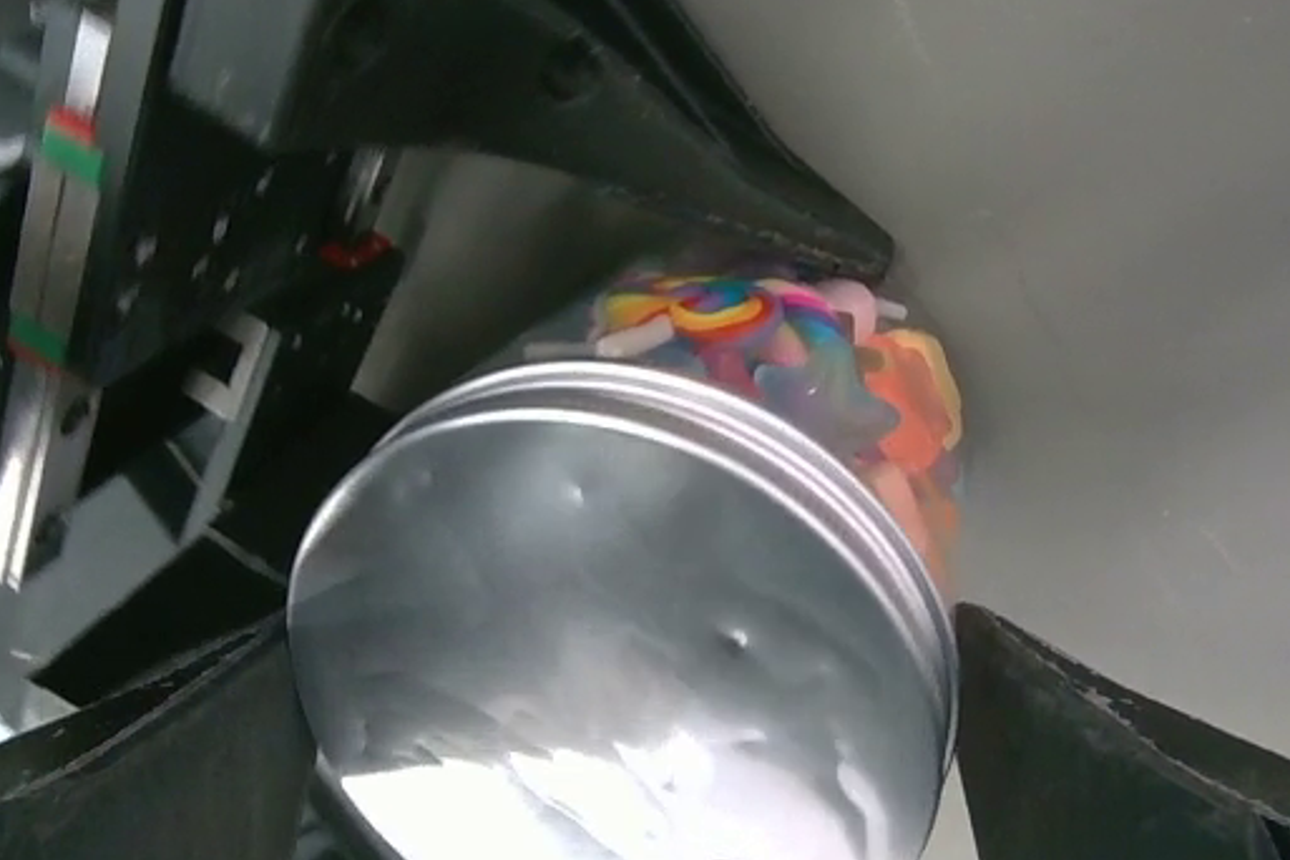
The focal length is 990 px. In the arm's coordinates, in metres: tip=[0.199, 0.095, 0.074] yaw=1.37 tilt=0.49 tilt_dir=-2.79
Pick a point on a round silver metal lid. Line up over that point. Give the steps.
Round silver metal lid: at (622, 650)
Going straight down, the gripper lands at: (639, 629)
Offset right in the image ≈ 0.009 m
Offset up in the image ≈ 0.022 m, after correcting for the viewing angle (in raw pixels, the point is below the landing spot)
Image right, in the arm's axes = (cos(yaw), sin(yaw)) = (cos(1.37), sin(1.37)) = (0.199, 0.980)
Image up, in the arm's axes = (-sin(yaw), cos(yaw)) = (-0.980, 0.199)
Move = offset right × image right + offset up × image up = 0.009 × (0.199, 0.980) + 0.022 × (-0.980, 0.199) = (-0.020, 0.013) m
New position = tip + move = (0.199, 0.095) + (-0.020, 0.013) = (0.179, 0.108) m
Length of the move = √((-0.020)² + 0.013²) = 0.024 m
Already lined up (within 0.02 m)? 0.024 ≥ 0.02, so no
